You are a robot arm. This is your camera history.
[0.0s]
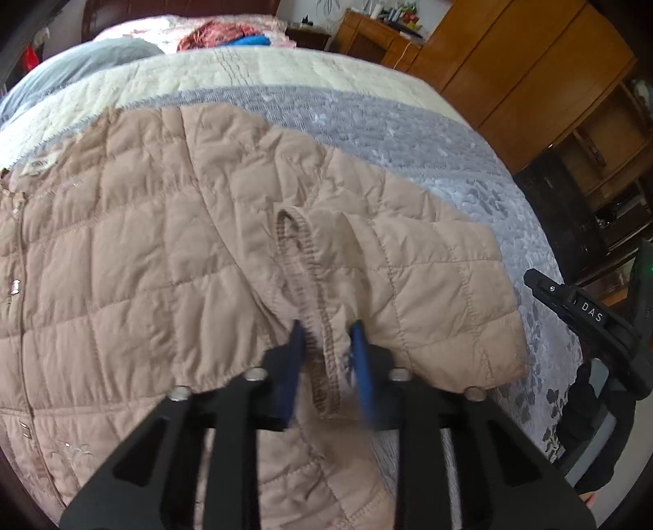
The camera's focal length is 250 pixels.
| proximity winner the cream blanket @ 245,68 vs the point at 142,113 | The point at 142,113. |
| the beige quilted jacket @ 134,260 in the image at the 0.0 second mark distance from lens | 106 millimeters. |
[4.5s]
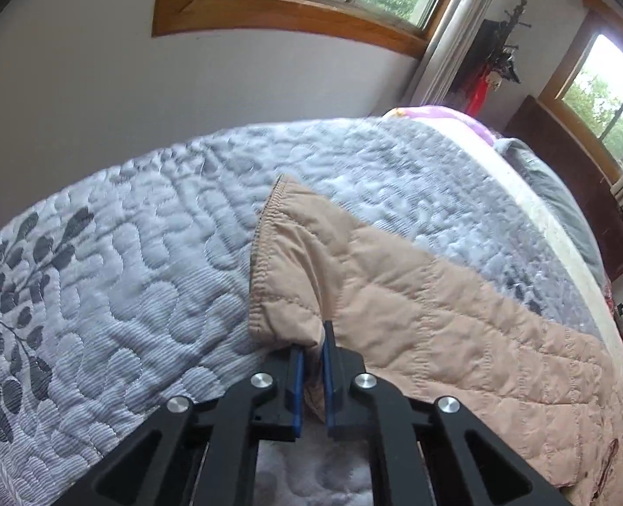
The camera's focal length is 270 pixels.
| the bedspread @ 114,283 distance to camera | 128 millimeters. |
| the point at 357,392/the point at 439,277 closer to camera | The point at 357,392. |
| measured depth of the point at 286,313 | 114 millimeters. |
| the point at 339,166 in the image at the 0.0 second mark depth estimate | 182 millimeters. |
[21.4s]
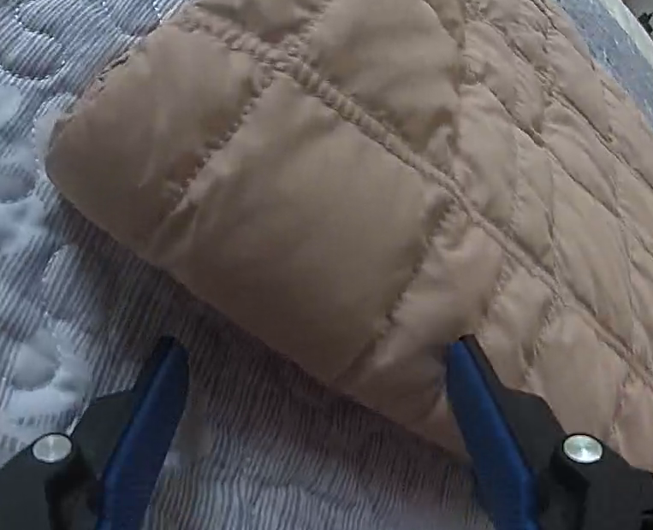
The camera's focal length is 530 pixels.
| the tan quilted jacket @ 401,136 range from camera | 119 millimeters. |
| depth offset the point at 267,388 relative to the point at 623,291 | -38 millimeters. |
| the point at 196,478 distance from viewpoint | 114 millimeters. |
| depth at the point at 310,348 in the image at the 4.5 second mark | 107 millimeters. |
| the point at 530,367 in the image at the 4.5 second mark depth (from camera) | 145 millimeters. |
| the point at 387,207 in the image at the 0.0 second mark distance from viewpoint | 180 millimeters. |
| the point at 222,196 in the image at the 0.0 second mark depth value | 142 millimeters. |
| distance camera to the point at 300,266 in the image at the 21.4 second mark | 105 millimeters. |
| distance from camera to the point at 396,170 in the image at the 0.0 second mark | 228 millimeters. |
